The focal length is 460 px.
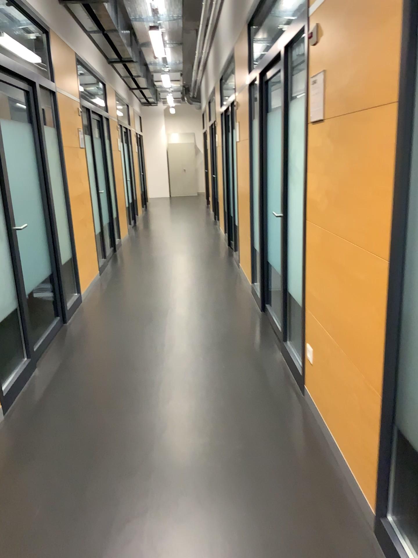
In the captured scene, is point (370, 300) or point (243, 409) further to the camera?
point (243, 409)

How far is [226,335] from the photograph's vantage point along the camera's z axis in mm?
3811

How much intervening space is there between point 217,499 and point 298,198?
5.56ft

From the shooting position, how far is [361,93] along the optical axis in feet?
5.44

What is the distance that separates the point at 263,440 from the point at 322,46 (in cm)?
192

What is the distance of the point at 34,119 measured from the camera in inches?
154

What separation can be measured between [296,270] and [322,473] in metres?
1.17

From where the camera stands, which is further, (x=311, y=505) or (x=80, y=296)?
(x=80, y=296)

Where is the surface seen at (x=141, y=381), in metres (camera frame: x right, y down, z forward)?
(-0.44, 0.72, 3.09)

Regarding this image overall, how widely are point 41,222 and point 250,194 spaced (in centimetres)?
195

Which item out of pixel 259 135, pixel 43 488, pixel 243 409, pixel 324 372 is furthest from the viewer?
pixel 259 135

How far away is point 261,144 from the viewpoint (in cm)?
388

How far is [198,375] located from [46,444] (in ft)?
3.57

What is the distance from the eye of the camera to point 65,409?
2770mm

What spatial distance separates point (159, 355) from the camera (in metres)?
3.48

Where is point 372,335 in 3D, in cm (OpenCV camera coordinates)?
(61, 23, 171)

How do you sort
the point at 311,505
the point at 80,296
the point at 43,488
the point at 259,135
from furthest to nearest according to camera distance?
the point at 80,296 > the point at 259,135 > the point at 43,488 > the point at 311,505

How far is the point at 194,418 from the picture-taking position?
263 cm

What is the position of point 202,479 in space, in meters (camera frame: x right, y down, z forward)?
(-0.03, 0.95, 2.13)

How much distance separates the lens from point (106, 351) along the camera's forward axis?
3598 mm

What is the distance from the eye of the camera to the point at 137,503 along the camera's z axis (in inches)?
78.3

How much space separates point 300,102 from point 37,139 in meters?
2.33

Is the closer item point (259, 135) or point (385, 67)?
point (385, 67)
